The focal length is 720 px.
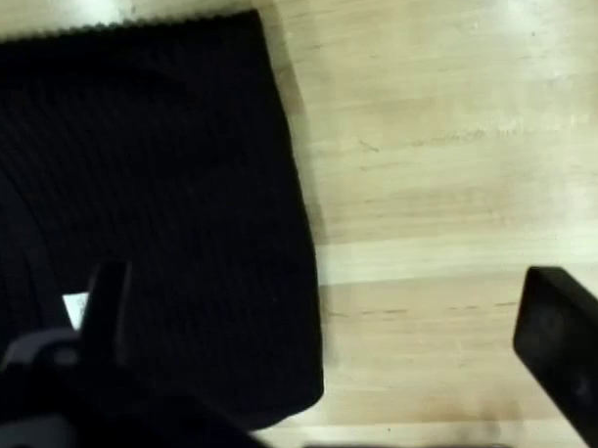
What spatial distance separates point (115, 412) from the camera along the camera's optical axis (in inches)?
3.63

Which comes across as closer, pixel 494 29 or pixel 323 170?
pixel 494 29

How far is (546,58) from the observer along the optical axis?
359 mm

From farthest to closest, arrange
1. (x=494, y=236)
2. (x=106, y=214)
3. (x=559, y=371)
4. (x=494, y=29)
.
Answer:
(x=494, y=236) → (x=106, y=214) → (x=494, y=29) → (x=559, y=371)

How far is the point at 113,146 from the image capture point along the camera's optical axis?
363 mm

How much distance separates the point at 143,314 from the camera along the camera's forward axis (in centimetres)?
39.9

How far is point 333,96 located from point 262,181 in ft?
0.185

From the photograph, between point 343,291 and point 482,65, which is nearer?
point 482,65

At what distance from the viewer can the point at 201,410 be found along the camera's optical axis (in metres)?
0.094

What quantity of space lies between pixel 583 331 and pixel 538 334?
18mm

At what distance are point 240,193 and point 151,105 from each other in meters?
0.065

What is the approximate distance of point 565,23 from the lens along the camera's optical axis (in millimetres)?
352

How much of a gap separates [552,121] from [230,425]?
1.047 ft

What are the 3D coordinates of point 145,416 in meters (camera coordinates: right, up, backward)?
(-0.020, -0.025, -0.091)

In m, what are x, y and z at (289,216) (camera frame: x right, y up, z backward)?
(-0.006, 0.004, -0.387)

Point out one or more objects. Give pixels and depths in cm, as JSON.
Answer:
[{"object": "folded black cloth", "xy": [157, 188], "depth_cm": 37.3}]

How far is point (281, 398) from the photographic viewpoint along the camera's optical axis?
0.416 m

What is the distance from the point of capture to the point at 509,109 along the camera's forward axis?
0.371 m
